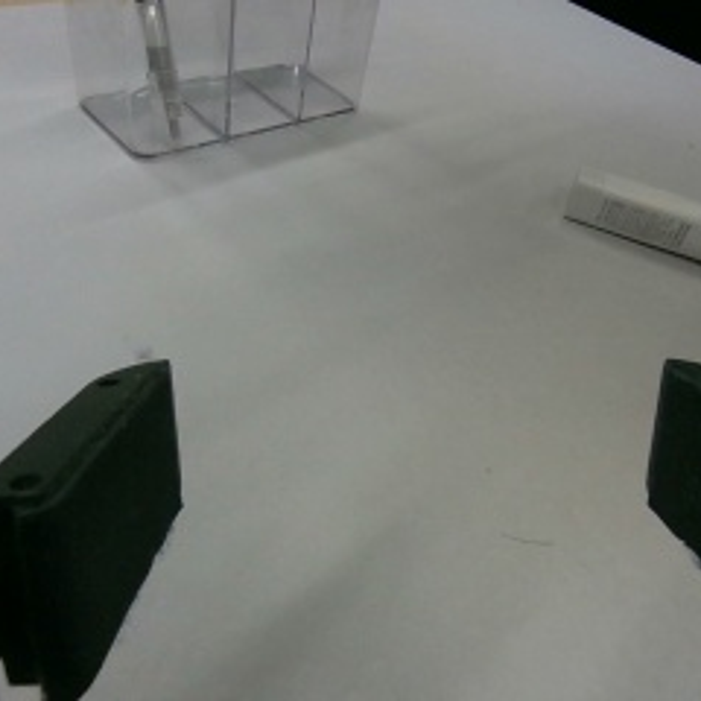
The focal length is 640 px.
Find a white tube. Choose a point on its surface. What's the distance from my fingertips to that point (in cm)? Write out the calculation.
Where the fingertips would meet: pixel (418, 393), depth ~ 11.4 cm
White tube: pixel (673, 226), depth ~ 27.7 cm
Ahead = object depth - fingertip depth = 27.7 - 11.4 = 16.3 cm
Right of the fingertips ~ 12.6 cm
Down from the fingertips ~ -6.2 cm
Total distance = sqrt(ahead**2 + right**2 + down**2) = sqrt(16.3**2 + 12.6**2 + (-6.2)**2) = 21.5 cm
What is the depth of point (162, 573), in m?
0.146
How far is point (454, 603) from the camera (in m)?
0.155
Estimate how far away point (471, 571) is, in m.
0.162
